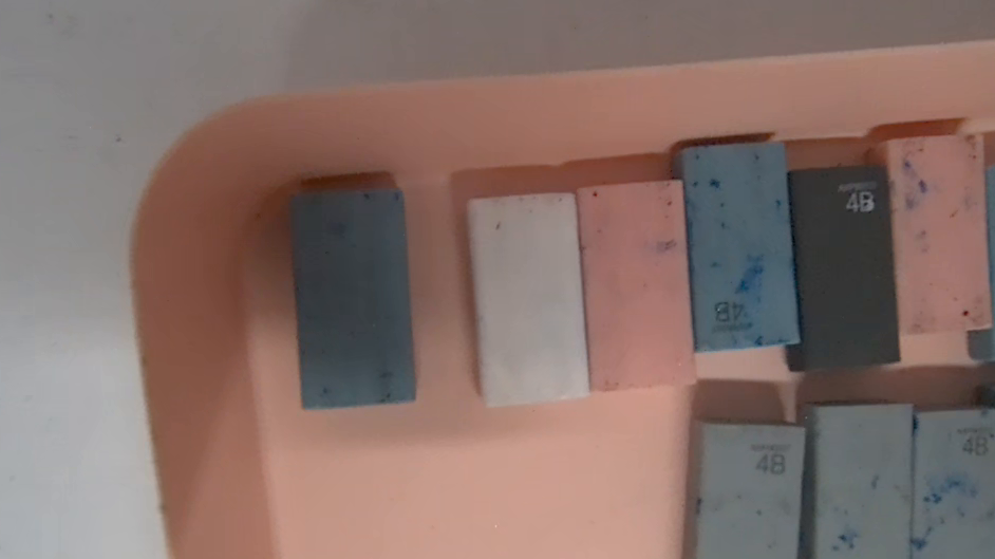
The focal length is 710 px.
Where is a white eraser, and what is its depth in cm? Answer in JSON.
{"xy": [519, 230], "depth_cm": 16.0}
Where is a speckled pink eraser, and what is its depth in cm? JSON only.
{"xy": [631, 218], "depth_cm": 16.2}
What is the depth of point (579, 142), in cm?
15.6
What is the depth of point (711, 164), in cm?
16.3
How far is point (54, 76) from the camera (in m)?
0.158
